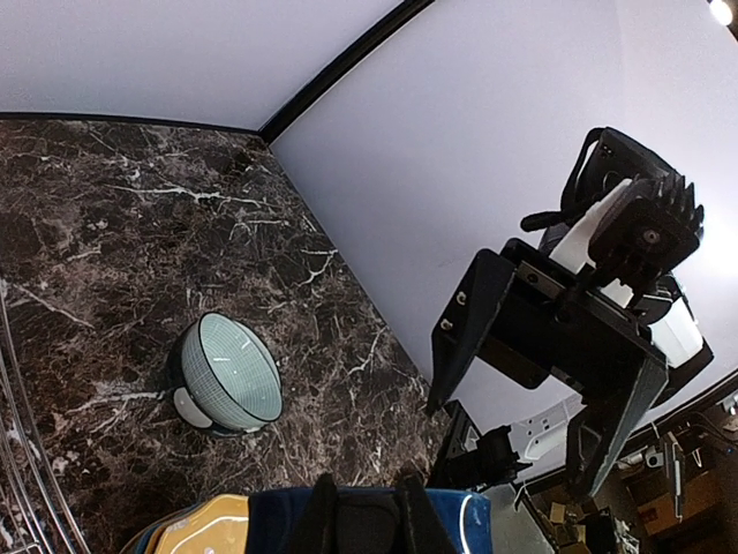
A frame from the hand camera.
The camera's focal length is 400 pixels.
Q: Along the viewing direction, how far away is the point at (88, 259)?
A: 335 millimetres
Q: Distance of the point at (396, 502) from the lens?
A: 76 millimetres
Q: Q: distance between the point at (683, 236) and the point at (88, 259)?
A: 456 millimetres
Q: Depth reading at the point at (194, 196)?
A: 518 millimetres
